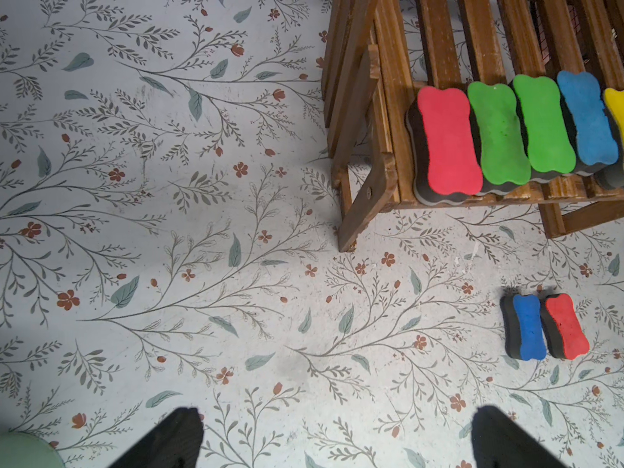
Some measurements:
> What's the approach-axis offset to the blue eraser located at (597, 147) from the fingertips, in cm? Spell it out.
fifteen centimetres
> the move, not forward, that aims the claw at the blue eraser located at (597, 147), in cm? Spell it out.
right by nineteen centimetres; up by six centimetres
